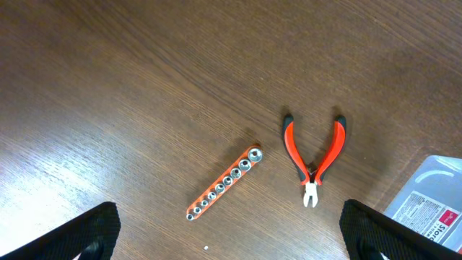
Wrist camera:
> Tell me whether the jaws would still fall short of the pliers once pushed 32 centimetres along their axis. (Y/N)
N
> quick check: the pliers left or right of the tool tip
right
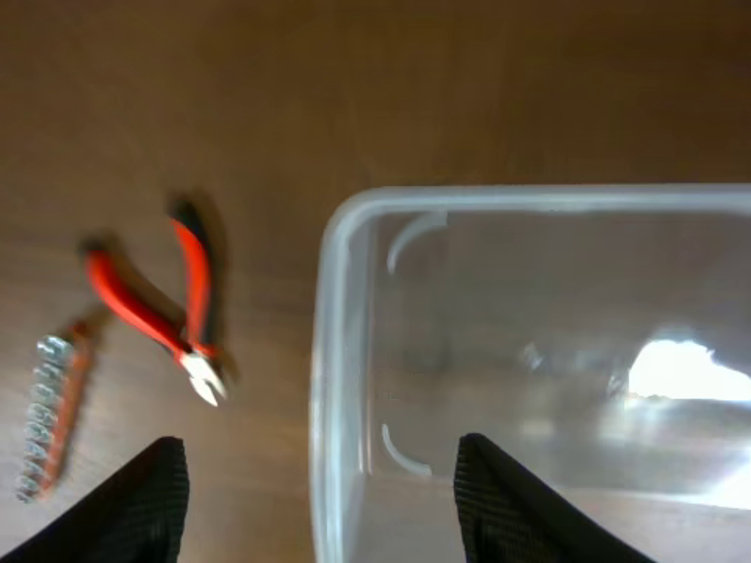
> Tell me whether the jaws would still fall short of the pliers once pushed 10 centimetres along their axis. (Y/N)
Y
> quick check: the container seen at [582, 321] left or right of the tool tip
right
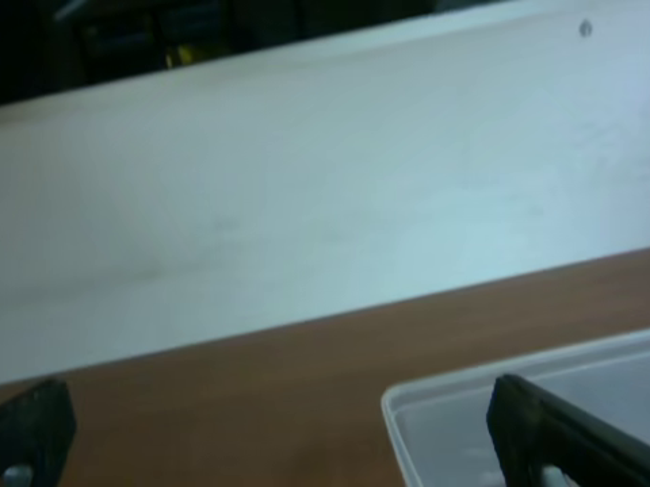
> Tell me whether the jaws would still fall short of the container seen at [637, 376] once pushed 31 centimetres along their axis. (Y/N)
N
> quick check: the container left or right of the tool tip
right
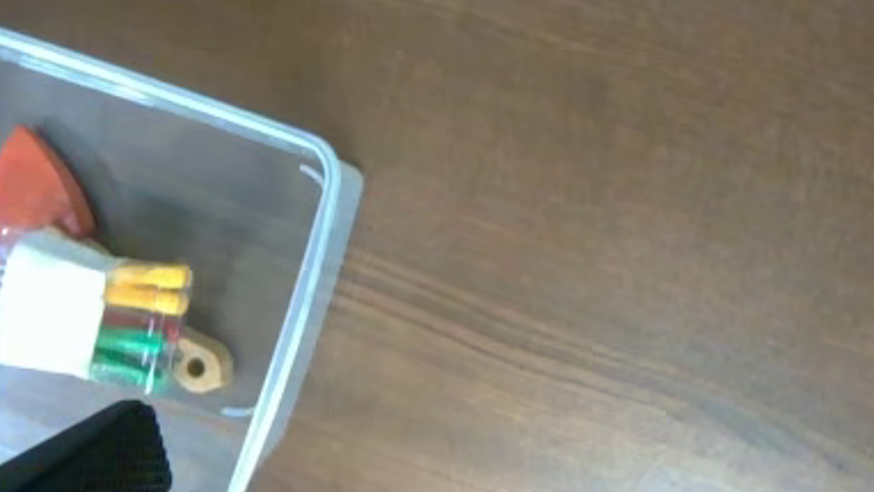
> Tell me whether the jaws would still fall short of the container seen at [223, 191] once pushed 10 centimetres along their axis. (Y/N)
Y
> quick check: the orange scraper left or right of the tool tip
left
